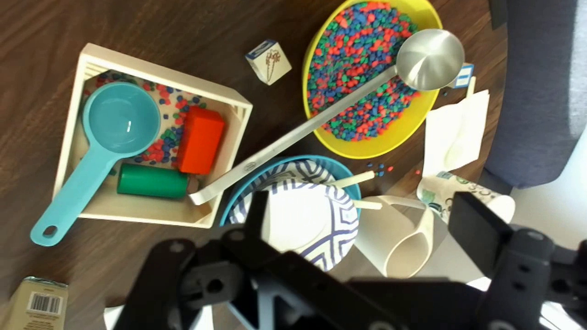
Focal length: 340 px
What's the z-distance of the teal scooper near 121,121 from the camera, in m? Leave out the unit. 0.298
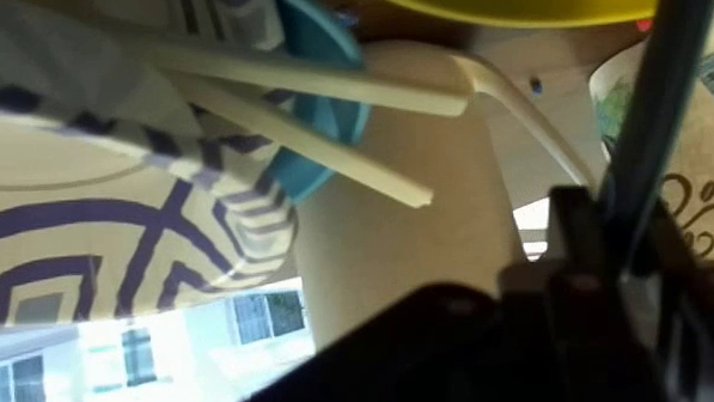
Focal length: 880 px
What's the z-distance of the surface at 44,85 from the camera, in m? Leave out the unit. 0.139
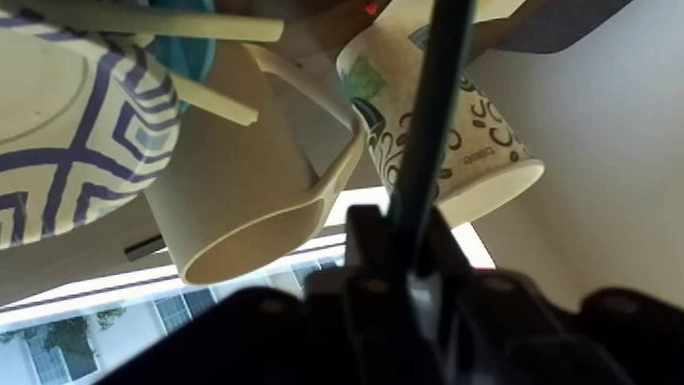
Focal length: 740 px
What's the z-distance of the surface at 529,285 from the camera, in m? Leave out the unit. 0.135
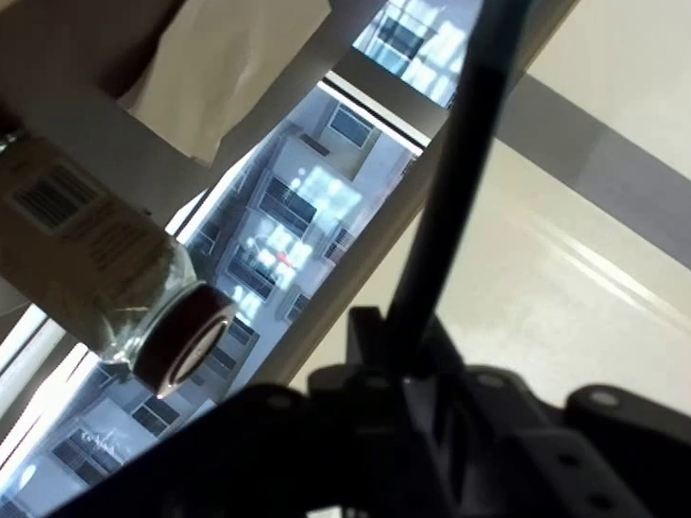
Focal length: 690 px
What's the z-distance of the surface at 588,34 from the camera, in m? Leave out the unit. 0.864
